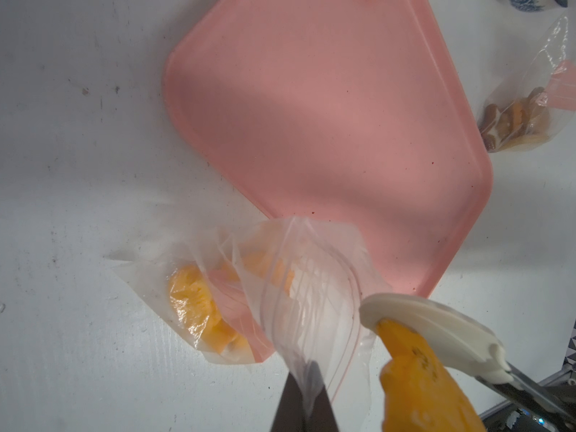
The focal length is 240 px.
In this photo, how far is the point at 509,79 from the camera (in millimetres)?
295

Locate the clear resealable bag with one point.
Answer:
[304, 284]

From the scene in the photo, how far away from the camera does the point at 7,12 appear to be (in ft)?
0.414

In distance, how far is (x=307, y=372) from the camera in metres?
0.080

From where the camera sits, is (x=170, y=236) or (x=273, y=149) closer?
(x=170, y=236)

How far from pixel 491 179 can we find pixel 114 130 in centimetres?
38.2

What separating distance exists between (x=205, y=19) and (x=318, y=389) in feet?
0.641

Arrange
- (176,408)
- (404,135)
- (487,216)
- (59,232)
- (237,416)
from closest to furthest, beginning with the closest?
(59,232) → (176,408) → (237,416) → (404,135) → (487,216)

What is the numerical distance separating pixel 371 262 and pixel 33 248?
0.255 metres

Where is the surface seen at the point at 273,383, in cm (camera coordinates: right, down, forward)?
(-1.4, 14.7, 21.9)

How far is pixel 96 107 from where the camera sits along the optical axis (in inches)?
5.67

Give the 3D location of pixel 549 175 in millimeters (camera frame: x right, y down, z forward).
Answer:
(412, -60, 383)

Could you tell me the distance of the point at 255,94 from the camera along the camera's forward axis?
0.585ft

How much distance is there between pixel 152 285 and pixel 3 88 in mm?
125

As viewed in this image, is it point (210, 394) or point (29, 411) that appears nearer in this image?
point (29, 411)

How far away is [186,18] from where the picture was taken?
0.514 ft

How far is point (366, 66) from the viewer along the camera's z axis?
21.3cm

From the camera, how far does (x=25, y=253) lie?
0.451 ft
